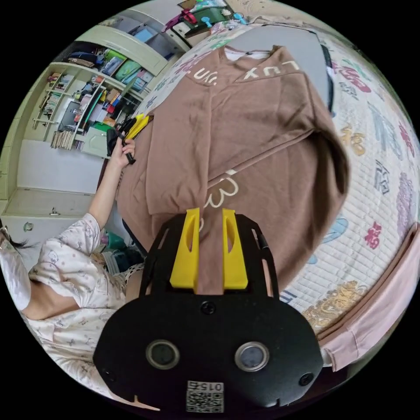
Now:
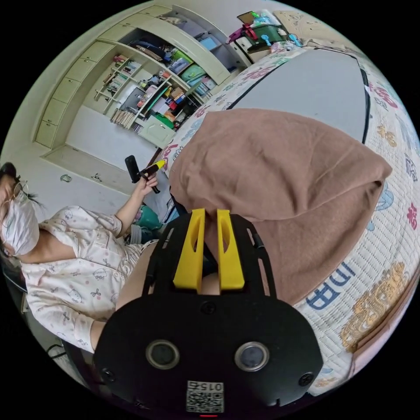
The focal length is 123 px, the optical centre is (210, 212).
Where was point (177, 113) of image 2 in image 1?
[117, 116]
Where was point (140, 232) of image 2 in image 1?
[114, 258]
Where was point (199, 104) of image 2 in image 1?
[138, 101]
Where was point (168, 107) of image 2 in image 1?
[106, 112]
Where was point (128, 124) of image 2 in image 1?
[69, 144]
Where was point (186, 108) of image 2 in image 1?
[125, 108]
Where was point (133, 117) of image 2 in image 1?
[72, 135]
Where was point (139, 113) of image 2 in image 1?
[77, 129]
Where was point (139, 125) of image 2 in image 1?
[80, 142]
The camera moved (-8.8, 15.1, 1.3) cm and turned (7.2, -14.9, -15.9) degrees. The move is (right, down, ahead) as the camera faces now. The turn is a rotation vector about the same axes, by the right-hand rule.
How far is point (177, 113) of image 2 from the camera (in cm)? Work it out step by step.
In image 1: (117, 116)
Lens distortion: too large to triangulate
Depth ~ 235.7 cm
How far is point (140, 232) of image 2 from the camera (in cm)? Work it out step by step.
In image 1: (114, 258)
Lens distortion: too large to triangulate
Depth ~ 124.9 cm
